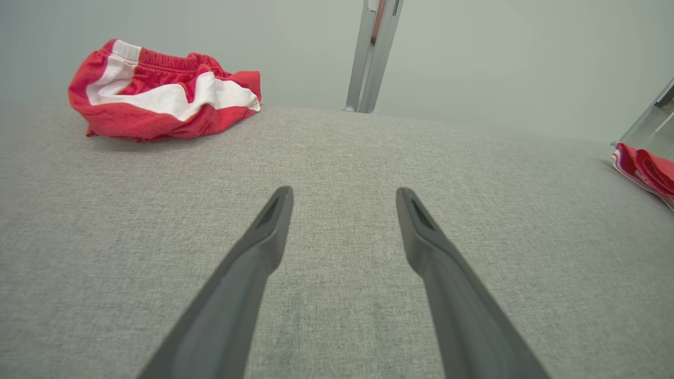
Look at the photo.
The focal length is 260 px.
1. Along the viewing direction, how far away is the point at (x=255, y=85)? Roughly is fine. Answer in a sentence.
I'd say 13 in.
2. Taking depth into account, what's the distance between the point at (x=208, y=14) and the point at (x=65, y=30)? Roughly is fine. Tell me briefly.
Approximately 12 in.
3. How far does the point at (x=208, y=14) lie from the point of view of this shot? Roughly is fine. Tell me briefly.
About 21 in.
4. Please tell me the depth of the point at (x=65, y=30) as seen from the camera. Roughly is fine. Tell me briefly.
20 in or so.
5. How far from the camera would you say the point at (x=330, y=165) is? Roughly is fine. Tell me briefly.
About 10 in from the camera.
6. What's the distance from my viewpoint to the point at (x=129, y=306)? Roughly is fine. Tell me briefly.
5 in or so.
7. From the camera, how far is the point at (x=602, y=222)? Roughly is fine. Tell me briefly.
Close to 10 in.
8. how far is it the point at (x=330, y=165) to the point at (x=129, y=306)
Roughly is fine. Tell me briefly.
Approximately 7 in.
